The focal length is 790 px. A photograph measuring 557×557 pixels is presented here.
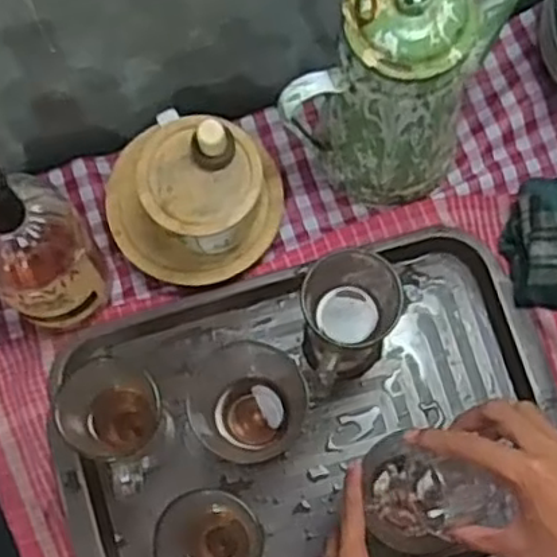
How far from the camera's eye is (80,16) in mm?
641

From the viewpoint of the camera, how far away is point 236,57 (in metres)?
0.754

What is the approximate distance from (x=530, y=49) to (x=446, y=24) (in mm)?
228

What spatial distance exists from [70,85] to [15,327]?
21.9 centimetres

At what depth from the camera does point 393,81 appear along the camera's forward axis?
1.956ft

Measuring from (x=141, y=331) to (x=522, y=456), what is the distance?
1.255 feet

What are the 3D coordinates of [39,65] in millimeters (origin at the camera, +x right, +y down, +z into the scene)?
(-189, -164, 676)

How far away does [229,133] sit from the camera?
0.656m

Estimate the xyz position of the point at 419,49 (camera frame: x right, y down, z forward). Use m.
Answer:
(0.100, -0.157, 0.590)

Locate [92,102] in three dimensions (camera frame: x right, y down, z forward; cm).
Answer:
(-16.5, -15.1, 75.0)

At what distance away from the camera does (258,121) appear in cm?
80.2

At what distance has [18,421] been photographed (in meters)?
0.712

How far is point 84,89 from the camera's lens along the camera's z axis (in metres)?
0.725

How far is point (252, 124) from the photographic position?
803 mm

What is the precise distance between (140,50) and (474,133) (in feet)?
1.026

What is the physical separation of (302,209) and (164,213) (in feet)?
0.516

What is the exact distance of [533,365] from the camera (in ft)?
2.274

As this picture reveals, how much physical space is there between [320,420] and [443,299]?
0.160 m
